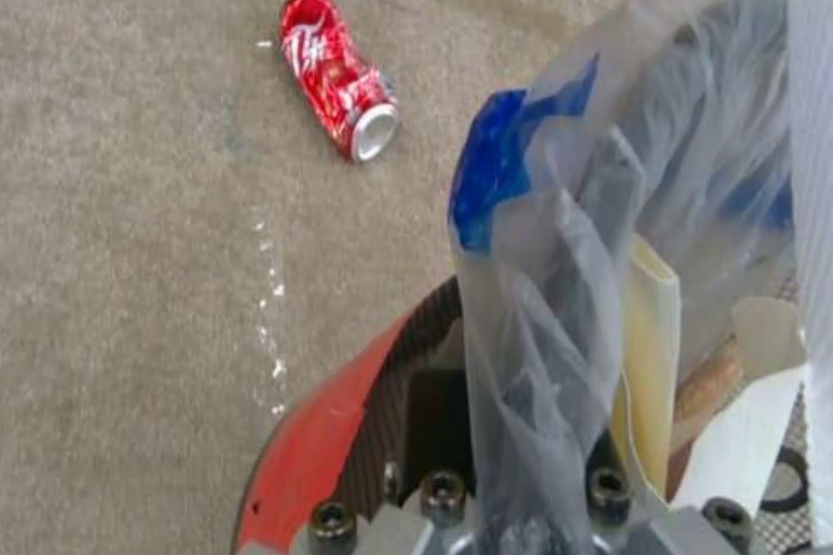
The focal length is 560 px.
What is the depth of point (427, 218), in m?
0.560
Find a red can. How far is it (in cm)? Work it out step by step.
Location: (339, 70)
Edges: (303, 94), (359, 56)
Apparent size = √((359 - 303)² + (94 - 56)²) = 68 px
Real size ≈ 6.1 cm
Distance = focal length · real size / apparent size = 560 · 6.1 / 68 = 50.2 cm
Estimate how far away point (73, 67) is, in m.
0.465
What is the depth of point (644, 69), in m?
0.125
